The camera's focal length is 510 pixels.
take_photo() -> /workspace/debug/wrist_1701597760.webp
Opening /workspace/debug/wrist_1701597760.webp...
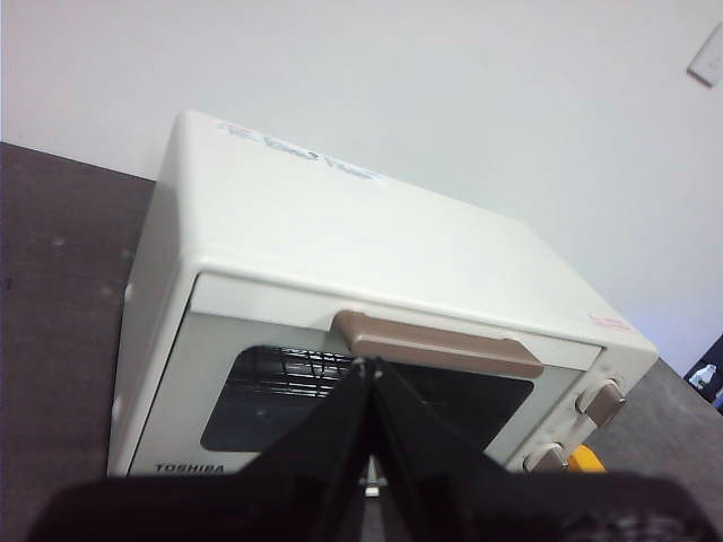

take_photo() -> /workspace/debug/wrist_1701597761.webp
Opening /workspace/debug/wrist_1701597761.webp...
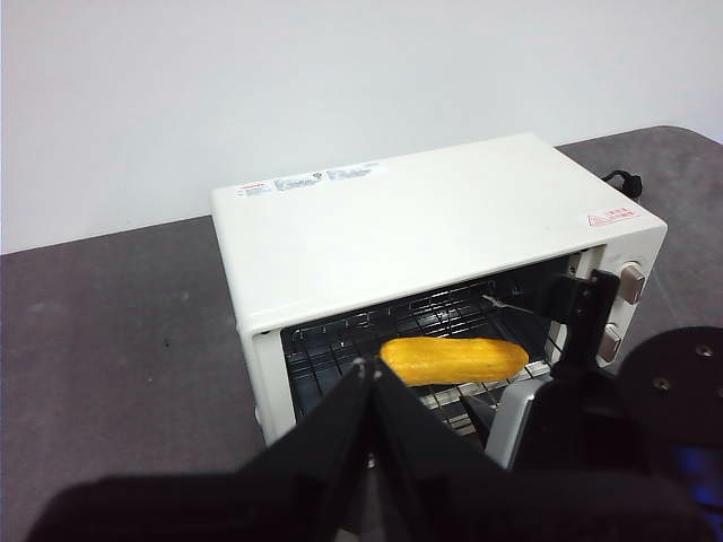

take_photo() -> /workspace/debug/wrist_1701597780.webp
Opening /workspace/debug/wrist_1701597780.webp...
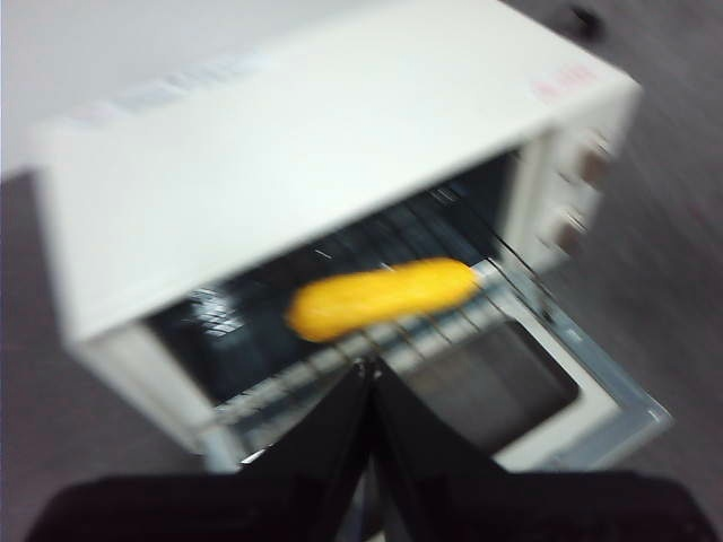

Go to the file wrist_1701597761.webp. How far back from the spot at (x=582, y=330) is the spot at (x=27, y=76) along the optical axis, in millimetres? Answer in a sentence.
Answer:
Measured from the camera, the spot at (x=27, y=76) sits behind the spot at (x=582, y=330) by 312 mm.
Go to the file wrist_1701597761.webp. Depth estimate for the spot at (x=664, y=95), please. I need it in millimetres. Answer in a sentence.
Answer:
Looking through the camera, the spot at (x=664, y=95) is about 1016 mm away.
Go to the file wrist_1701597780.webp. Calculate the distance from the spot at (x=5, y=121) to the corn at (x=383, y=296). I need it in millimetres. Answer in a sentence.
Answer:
The straight-line distance between the spot at (x=5, y=121) and the corn at (x=383, y=296) is 583 mm.
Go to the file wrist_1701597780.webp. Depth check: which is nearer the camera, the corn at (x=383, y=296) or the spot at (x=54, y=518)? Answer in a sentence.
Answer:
The corn at (x=383, y=296) and the spot at (x=54, y=518) differ in depth, and the closer of them is the spot at (x=54, y=518).
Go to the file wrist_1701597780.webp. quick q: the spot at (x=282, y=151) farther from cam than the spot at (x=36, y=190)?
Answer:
Nope
